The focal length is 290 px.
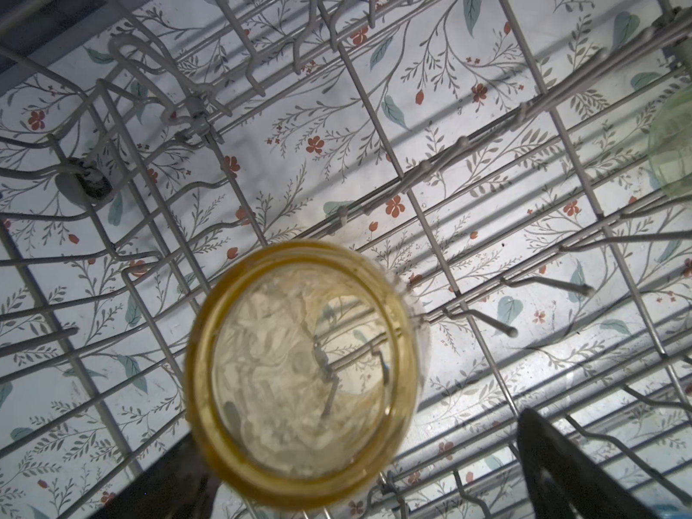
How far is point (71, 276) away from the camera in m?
0.281

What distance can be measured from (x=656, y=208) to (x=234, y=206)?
0.330 meters

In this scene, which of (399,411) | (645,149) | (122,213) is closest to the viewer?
(399,411)

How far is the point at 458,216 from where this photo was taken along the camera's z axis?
0.230 metres

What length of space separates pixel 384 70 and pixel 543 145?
138 millimetres

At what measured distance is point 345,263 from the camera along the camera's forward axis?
0.073m

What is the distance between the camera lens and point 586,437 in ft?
0.743

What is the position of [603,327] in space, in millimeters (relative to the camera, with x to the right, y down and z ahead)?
(211, 52, 219)

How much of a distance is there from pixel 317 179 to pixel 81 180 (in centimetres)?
17.3

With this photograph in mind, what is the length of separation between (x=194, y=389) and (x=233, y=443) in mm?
16

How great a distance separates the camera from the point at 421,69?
0.227 m

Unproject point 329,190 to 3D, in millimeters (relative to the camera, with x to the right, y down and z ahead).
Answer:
(-12, -53, 243)

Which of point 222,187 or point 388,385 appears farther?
point 222,187

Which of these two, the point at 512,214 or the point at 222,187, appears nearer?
the point at 512,214

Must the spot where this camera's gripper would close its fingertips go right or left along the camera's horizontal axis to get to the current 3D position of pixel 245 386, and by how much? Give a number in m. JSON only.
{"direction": "left", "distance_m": 0.033}

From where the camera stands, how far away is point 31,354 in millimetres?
291

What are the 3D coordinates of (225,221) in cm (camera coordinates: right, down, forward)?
(-10.0, -3.0, 25.7)

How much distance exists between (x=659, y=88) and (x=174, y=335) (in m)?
0.440

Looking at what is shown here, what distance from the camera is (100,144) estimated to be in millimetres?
251

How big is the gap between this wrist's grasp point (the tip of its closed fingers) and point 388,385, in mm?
37

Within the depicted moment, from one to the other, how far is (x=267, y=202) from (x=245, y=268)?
184mm

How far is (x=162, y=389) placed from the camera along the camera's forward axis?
0.275 metres

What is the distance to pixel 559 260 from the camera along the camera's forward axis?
8.71 inches

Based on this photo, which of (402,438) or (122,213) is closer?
(402,438)

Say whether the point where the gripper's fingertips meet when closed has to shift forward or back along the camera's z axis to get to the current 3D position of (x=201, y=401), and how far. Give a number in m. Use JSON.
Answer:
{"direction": "back", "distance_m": 0.020}

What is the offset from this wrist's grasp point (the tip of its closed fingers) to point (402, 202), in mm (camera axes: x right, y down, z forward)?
(38, -94, 141)

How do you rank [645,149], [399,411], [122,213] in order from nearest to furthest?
[399,411] < [645,149] < [122,213]
